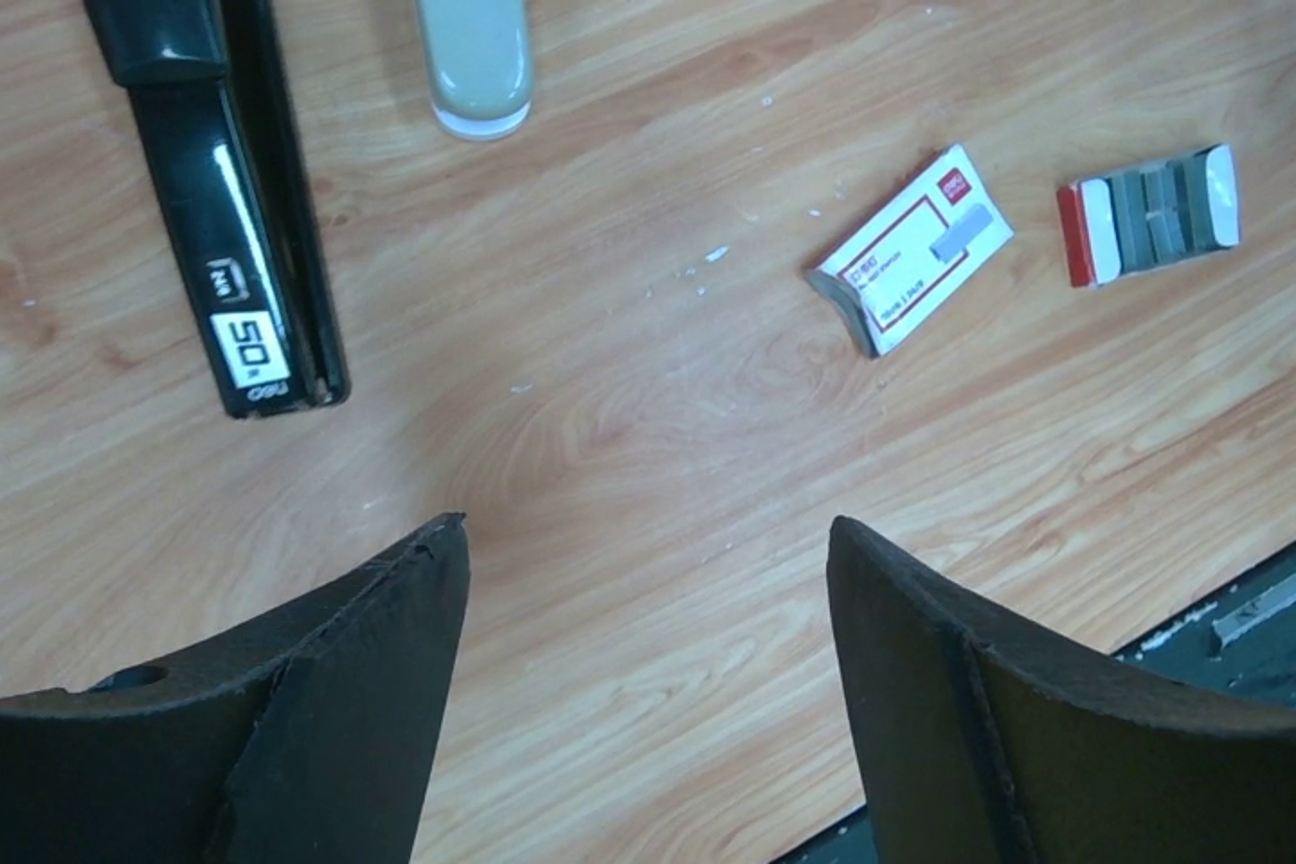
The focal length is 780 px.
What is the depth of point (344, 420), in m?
0.24
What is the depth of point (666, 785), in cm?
27.7
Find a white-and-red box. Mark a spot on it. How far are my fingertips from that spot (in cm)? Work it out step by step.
Where the fingertips would meet: at (645, 530), depth ≈ 14.9 cm
White-and-red box: at (938, 229), depth ≈ 26.6 cm
Ahead = object depth − fingertip depth = 26.6 − 14.9 = 11.7 cm
Right of the fingertips ≈ 9.9 cm
Down from the fingertips ≈ -8.9 cm
Straight-line distance = √(ahead² + right² + down²) = √(11.7² + 9.9² + (-8.9)²) = 17.7 cm
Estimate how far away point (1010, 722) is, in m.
0.07
